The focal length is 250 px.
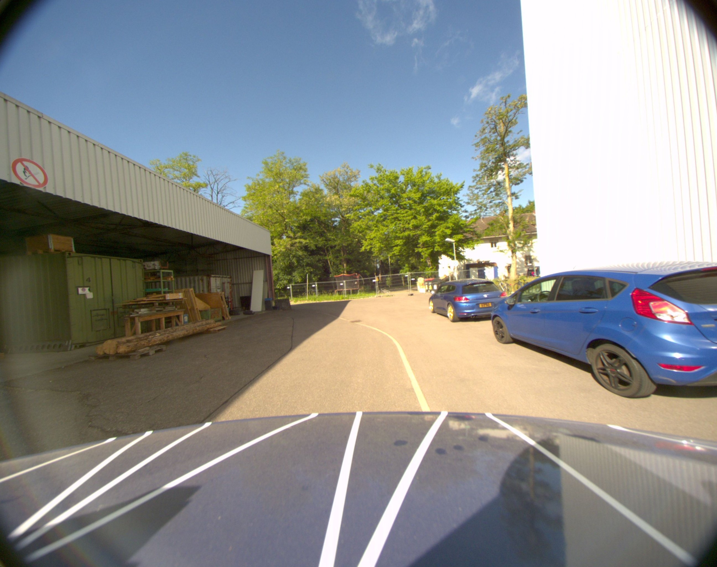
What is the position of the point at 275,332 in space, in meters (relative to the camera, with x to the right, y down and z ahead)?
(-3.06, 1.69, 9.18)

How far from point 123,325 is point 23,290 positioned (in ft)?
9.15

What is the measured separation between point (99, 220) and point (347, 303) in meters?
14.5

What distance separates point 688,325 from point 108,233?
18.8 m

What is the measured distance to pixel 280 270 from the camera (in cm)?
2927

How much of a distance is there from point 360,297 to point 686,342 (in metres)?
23.9

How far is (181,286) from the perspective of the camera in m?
15.5

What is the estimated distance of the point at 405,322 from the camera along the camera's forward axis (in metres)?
10.2

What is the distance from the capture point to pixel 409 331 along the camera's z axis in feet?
27.6

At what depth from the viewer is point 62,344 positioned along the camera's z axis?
7.36 m

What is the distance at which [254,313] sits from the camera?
17063 mm

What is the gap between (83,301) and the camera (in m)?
7.78

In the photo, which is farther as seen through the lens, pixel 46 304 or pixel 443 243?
pixel 443 243

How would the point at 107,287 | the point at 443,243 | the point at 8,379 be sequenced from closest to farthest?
the point at 8,379 → the point at 107,287 → the point at 443,243

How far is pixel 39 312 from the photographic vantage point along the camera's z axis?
24.2 ft

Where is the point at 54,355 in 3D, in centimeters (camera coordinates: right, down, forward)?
(-875, 198, 722)

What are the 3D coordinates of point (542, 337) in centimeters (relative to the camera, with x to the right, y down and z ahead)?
(282, 79, 390)

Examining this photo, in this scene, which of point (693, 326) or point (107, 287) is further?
point (107, 287)

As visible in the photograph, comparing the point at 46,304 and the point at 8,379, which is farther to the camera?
the point at 46,304

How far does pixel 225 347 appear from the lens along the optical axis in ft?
23.8

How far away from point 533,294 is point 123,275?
1248cm

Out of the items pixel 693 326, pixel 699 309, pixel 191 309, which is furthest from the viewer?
pixel 191 309

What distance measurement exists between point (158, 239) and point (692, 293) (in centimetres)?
2026
